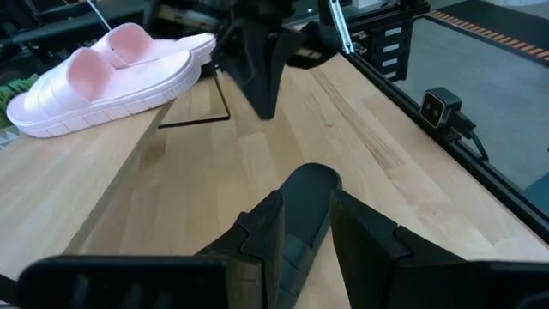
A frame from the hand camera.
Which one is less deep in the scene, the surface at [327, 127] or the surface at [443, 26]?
the surface at [327, 127]
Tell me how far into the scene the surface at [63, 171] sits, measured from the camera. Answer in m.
0.275 m
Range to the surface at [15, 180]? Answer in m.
0.278 m
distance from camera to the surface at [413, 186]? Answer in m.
0.356 m
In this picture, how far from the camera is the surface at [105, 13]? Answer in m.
0.923 m
